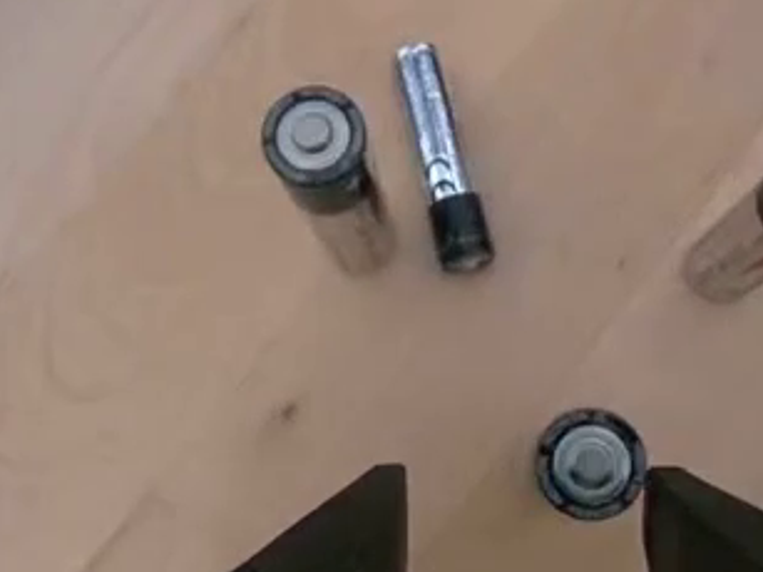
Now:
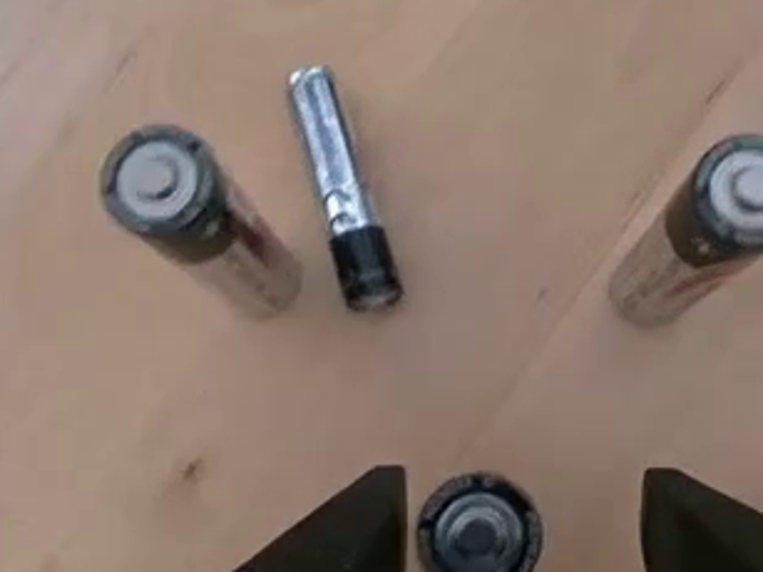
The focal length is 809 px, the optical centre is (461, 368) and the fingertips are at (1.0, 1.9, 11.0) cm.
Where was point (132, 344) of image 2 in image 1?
[239, 292]
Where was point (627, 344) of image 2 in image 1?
[696, 316]
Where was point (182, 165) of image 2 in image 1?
[337, 123]
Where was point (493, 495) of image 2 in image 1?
[604, 428]
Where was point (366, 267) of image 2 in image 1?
[463, 231]
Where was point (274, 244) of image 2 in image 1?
[384, 205]
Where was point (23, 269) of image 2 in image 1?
[139, 216]
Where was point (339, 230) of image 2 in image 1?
[439, 196]
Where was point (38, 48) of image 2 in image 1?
[158, 11]
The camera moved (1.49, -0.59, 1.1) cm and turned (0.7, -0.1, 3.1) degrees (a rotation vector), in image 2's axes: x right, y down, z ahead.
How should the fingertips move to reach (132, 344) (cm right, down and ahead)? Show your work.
In image 1: (239, 292)
Lens distortion: small
Corrected for the turn = (239, 292) rotated by (-0.7, 0.1, -3.1) degrees = (237, 314)
Disparity in x = 237 − 132 = 105 px
Pixels from centre = 237 − 461 = -224 px
Depth = (focal length × move right − pixels from centre × move ahead) / disparity = (809 × 1.49 − (-224) × 1.1) / 105 = (1205.41 − (-246.4)) / 105 = 1451.81 / 105 = 13.8 cm
Right of the camera = (x − centre x) × depth / focal length = (132 − 461) × 13.8 / 809 = -5.6 cm
Down from the camera = (y − centre y) × depth / focal length = (344 − 368) × 13.8 / 809 = -0.4 cm
Offset = (right, down, depth) − fingertips = (-5.6, -0.4, 13.8) − (1.0, 1.9, 11.0) = (-6.6, -2.3, 2.8) cm
Would closing now pinch that exact spot? no
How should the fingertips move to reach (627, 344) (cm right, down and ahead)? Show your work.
In image 1: (696, 316)
Lens distortion: small
Corrected for the turn = (696, 316) rotated by (-0.7, 0.1, -3.1) degrees = (694, 313)
Disparity in x = 694 − 627 = 67 px
Pixels from centre = 694 − 461 = 233 px
Depth = (focal length × move right − pixels from centre × move ahead) / disparity = (809 × 1.49 − 233 × 1.1) / 67 = (1205.41 − 256.3) / 67 = 949.11 / 67 = 14.2 cm
Right of the camera = (x − centre x) × depth / focal length = (627 − 461) × 14.2 / 809 = 2.9 cm
Down from the camera = (y − centre y) × depth / focal length = (344 − 368) × 14.2 / 809 = -0.4 cm
Offset = (right, down, depth) − fingertips = (2.9, -0.4, 14.2) − (1.0, 1.9, 11.0) = (1.9, -2.3, 3.2) cm
Would closing now pinch that exact spot? no
